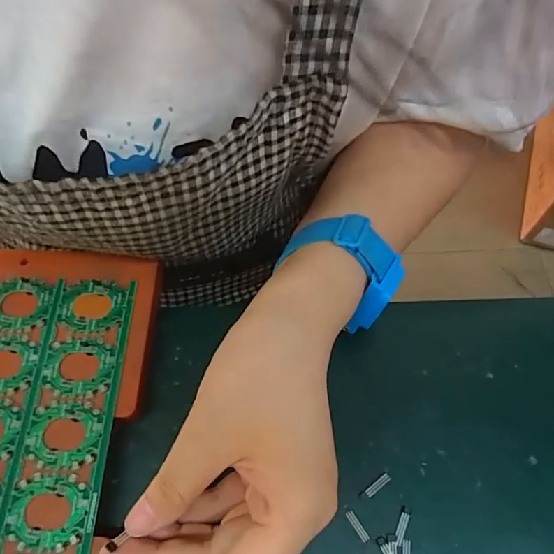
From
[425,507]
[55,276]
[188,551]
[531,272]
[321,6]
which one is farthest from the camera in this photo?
[531,272]

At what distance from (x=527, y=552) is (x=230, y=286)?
0.241m

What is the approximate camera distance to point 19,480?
183 mm

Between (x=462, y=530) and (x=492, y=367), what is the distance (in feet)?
0.280

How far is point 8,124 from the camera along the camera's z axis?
0.183 metres

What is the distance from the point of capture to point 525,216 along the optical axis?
1.161 metres

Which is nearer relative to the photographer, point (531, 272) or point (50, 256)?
point (50, 256)

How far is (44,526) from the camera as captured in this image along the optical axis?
6.81 inches

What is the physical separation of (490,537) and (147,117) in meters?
0.235

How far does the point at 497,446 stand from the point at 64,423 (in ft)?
0.691

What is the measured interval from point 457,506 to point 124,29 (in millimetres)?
238

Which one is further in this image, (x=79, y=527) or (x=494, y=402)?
(x=494, y=402)

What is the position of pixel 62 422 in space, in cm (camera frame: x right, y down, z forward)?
(-10.3, 7.1, 19.9)

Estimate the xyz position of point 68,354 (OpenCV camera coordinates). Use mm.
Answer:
(-106, 41, 217)

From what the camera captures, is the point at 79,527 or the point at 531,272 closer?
the point at 79,527

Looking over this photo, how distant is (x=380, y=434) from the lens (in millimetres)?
212

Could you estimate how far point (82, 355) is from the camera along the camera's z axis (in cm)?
21.8

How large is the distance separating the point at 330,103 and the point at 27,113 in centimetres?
11.8

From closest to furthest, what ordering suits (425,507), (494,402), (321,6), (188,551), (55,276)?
(188,551), (321,6), (425,507), (494,402), (55,276)

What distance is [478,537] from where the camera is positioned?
7.32 inches

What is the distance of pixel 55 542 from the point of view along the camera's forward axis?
0.555ft

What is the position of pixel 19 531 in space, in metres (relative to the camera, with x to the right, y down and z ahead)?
(-0.112, 0.111, 0.171)

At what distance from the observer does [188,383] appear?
22.6 cm
